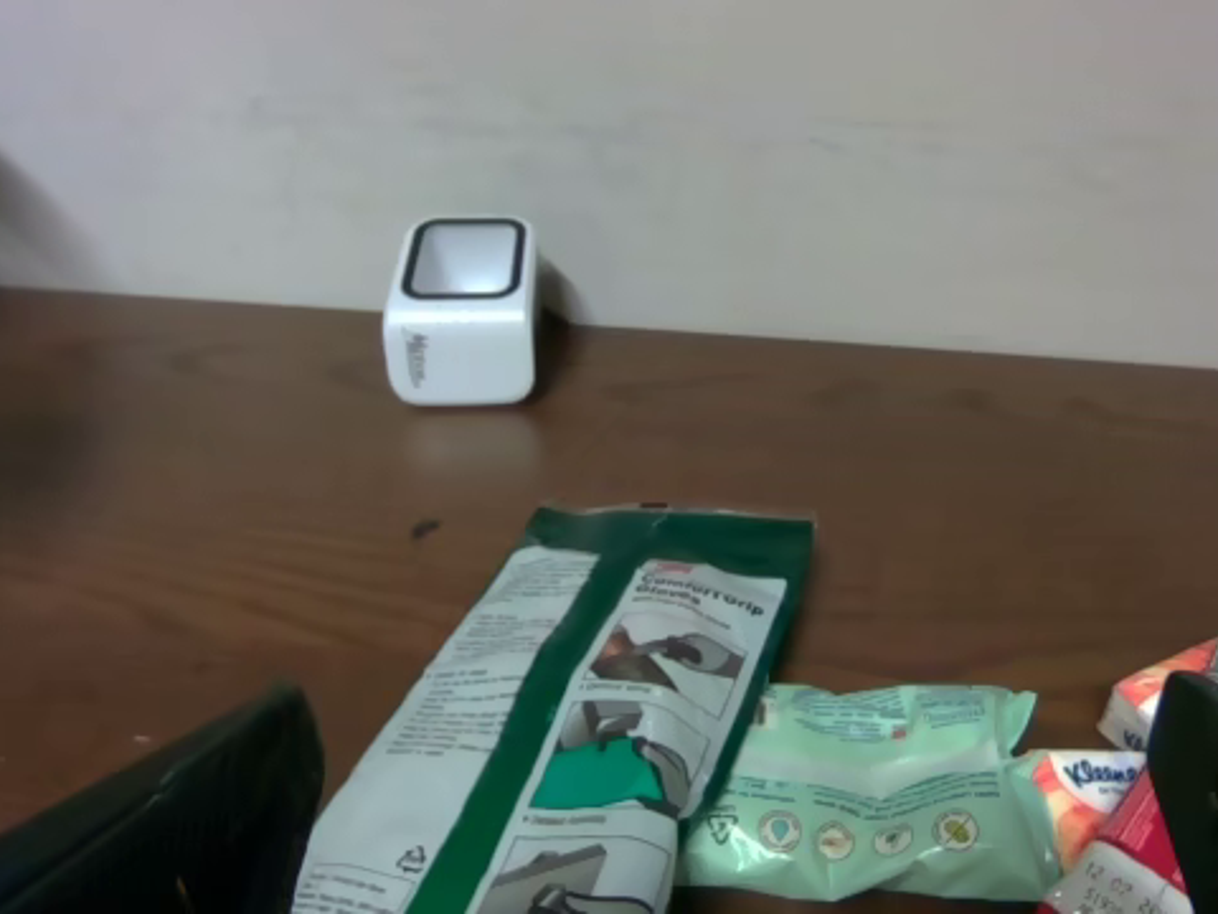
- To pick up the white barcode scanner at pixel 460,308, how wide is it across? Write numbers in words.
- nine centimetres
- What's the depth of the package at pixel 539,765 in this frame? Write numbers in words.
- twenty-six centimetres
